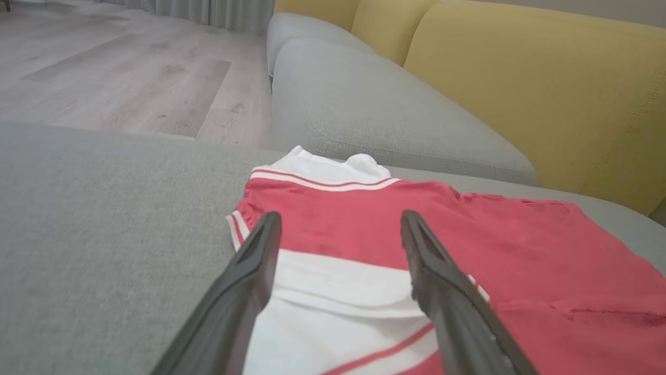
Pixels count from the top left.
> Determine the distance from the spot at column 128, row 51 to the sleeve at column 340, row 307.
Approx. 2.215 m.
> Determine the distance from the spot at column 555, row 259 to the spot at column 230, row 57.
Approx. 2.399 m.
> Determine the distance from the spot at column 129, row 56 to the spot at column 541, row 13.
Approx. 1.967 m.
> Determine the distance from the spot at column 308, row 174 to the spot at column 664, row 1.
Approx. 1.143 m.
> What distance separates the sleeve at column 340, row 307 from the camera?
Approx. 0.167 m.
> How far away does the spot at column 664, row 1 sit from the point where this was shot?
Approx. 0.766 m.
